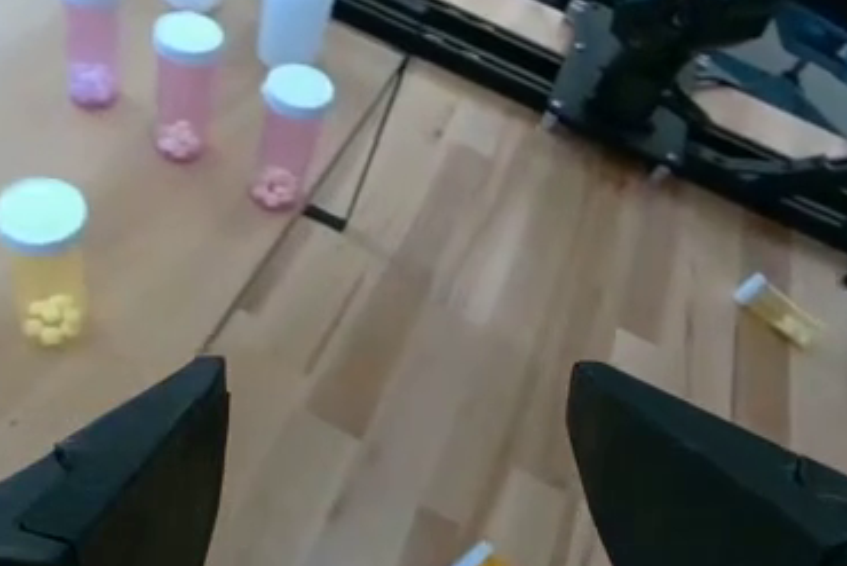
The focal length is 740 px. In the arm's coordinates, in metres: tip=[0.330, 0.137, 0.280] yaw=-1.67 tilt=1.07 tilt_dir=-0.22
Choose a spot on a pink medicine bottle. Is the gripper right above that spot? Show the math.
Pink medicine bottle: pixel (186, 30)
Going straight down, the gripper lands: below the picture
Error right in the picture ≈ -0.058 m
Error up in the picture ≈ 0.202 m
Picture right, in the arm's axes = (cos(yaw), sin(yaw)) = (cos(-1.67), sin(-1.67)) = (-0.099, -0.995)
Picture up, in the arm's axes = (-sin(yaw), cos(yaw)) = (0.995, -0.099)
Move = error right × picture right + error up × picture up = -0.058 × (-0.099, -0.995) + 0.202 × (0.995, -0.099) = (0.207, 0.038) m
Goal = tip + move = (0.330, 0.137) + (0.207, 0.038) = (0.537, 0.175) m
Distance to move = √(0.207² + 0.038²) = 0.210 m
Lined up (within 0.02 m)? 0.210 ≥ 0.02, so no
